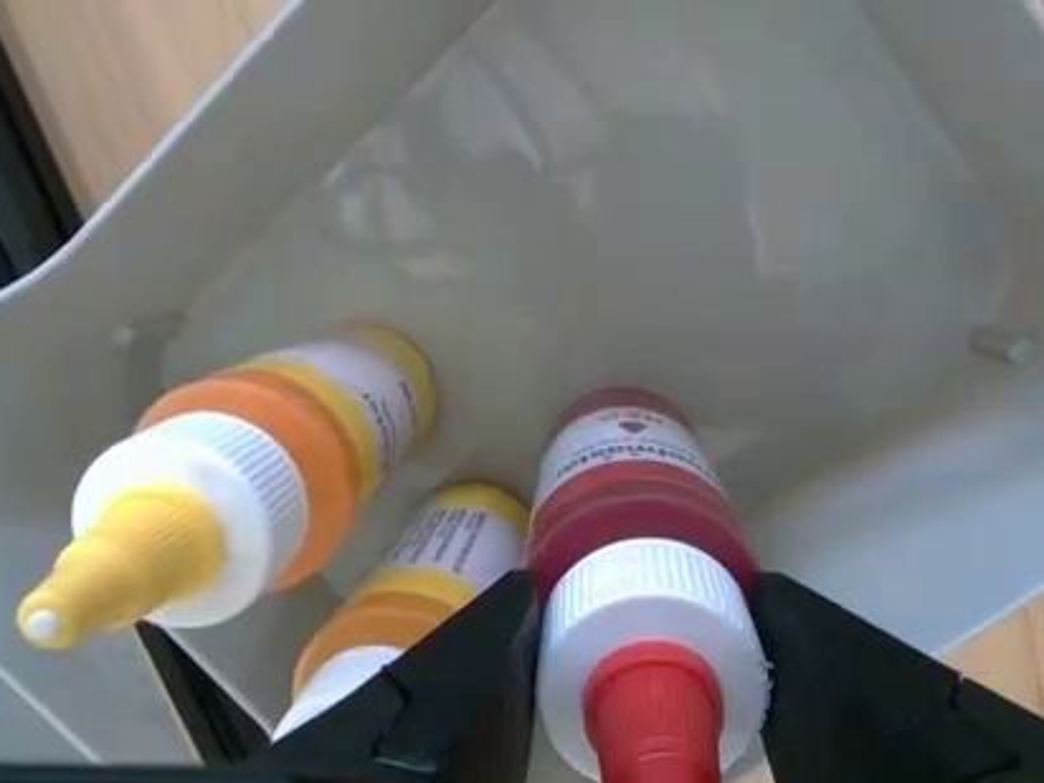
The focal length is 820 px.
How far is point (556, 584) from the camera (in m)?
0.103
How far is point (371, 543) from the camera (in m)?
0.208
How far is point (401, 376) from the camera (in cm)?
17.0
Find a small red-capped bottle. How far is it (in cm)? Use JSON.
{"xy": [649, 687], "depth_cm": 8.5}
